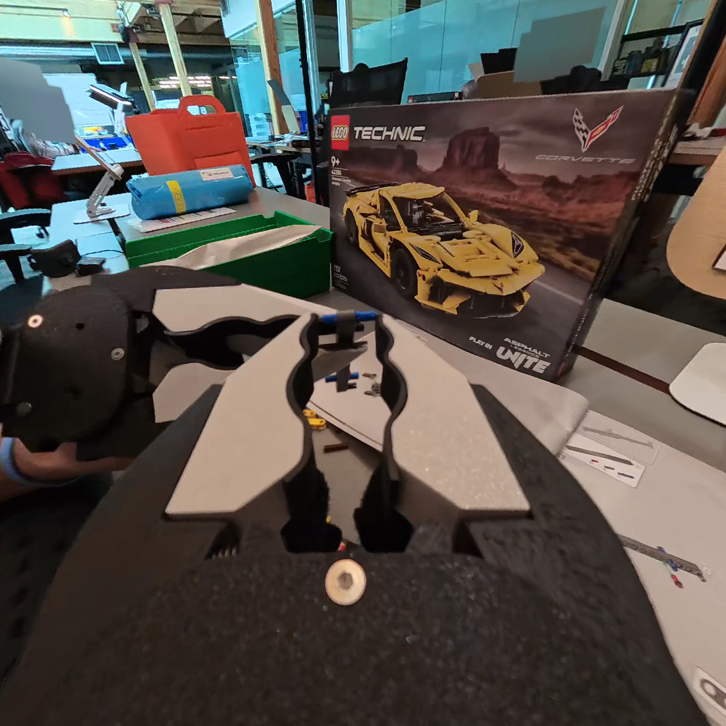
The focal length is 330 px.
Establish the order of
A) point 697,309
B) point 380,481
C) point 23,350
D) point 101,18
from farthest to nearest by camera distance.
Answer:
point 101,18, point 697,309, point 380,481, point 23,350

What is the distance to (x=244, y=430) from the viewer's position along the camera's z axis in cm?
7.9

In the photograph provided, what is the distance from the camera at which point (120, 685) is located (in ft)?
0.133

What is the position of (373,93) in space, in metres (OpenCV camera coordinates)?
(0.036, -1.139, 1.378)

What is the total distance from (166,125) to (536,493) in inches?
57.76

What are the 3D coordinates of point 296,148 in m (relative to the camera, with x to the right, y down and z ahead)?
(-0.659, -2.085, 3.156)

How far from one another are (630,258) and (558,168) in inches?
92.13

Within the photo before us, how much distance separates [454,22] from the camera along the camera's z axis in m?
3.659

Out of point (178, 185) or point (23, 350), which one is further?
point (178, 185)

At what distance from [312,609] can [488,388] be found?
35.9cm

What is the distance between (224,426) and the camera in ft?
0.264

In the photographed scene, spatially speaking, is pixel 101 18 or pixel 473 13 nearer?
pixel 473 13

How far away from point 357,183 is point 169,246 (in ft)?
1.193

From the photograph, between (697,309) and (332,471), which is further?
(697,309)

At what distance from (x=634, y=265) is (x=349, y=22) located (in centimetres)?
526.0

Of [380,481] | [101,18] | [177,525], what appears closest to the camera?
[177,525]

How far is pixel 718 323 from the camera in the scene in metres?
1.666

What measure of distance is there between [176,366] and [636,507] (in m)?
0.339

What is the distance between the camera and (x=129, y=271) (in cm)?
16.2

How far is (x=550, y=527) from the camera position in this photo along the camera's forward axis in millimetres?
63

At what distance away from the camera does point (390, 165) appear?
41.3 centimetres

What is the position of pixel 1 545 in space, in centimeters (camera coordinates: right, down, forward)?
(-26.4, 13.3, 23.8)

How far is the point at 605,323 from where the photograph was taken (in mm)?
487
